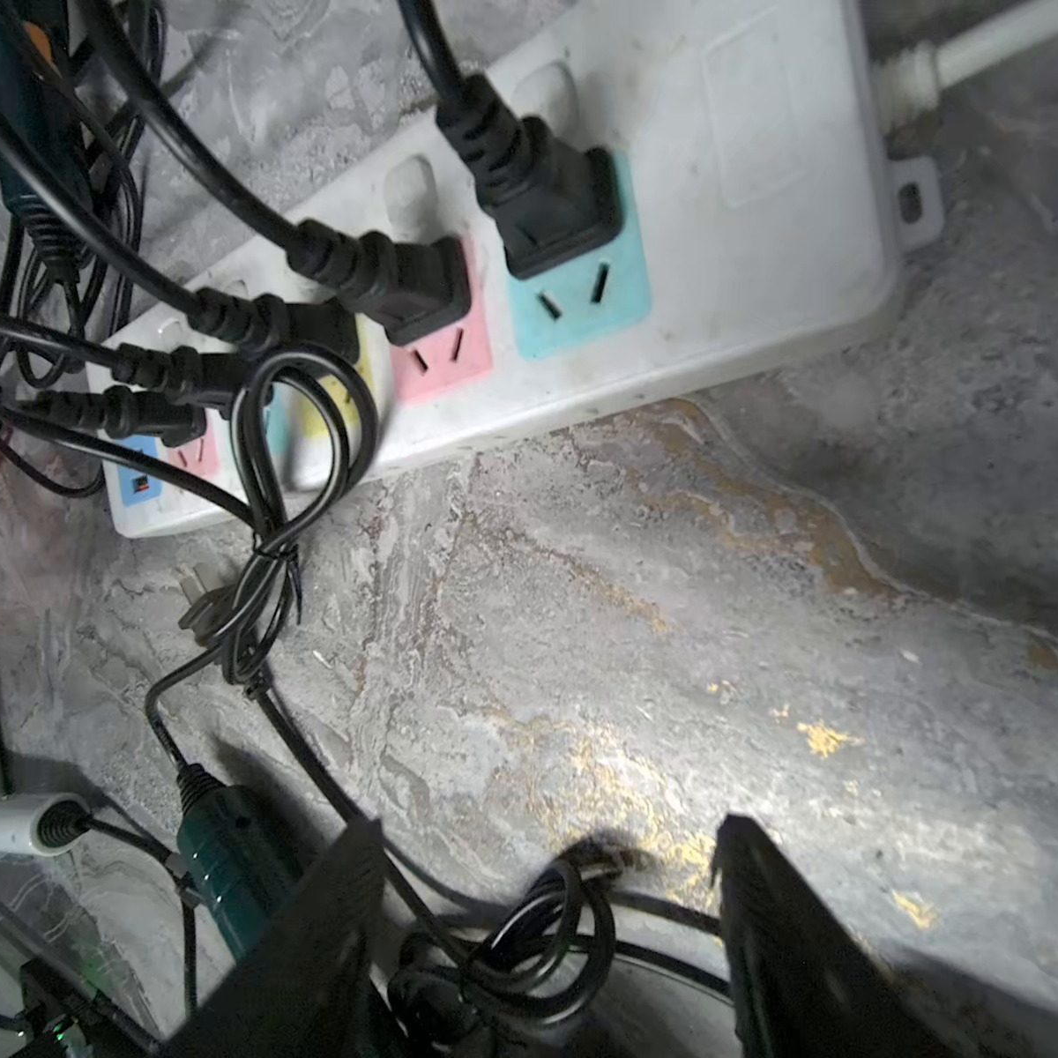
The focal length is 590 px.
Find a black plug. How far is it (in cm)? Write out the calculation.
Location: (548, 196)
Endpoints: (504, 102), (579, 254)
Apparent span = sqrt((579 - 504)**2 + (254 - 102)**2) = 169 px
Actual span ~ 3.2 cm
Distance from the camera = focal length * actual span / apparent span = 590 * 3.2 / 169 = 11.2 cm
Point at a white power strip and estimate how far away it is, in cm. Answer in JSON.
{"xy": [742, 277], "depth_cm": 11.3}
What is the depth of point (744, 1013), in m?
0.08
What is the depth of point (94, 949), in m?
0.39
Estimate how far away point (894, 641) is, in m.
0.13
